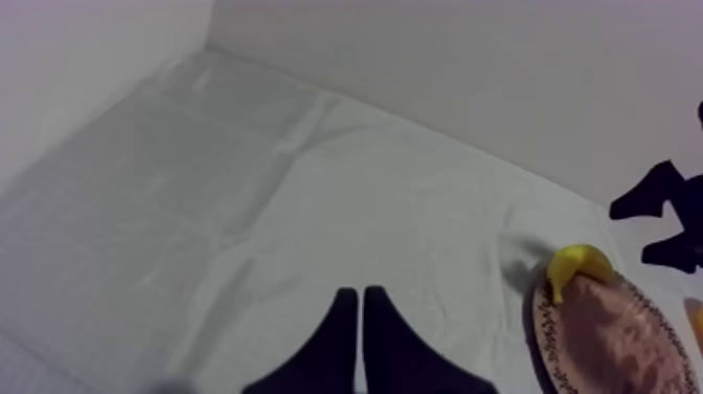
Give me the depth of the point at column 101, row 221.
Looking through the camera, the point at column 101, row 221 is about 33.7 centimetres away.
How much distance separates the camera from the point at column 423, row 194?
The point at column 423, row 194 appears at a camera distance of 51.3 centimetres.
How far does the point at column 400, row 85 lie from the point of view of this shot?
The distance between the lens and the point at column 400, row 85 is 65.0 centimetres.
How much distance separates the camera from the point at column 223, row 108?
The point at column 223, row 108 has a depth from the camera of 54.3 centimetres.
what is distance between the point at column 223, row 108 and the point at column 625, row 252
The 3D distance between the point at column 223, row 108 and the point at column 625, row 252 comes to 69.6 centimetres.
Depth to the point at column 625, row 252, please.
In this image, the depth of the point at column 625, row 252 is roughly 58.5 centimetres.
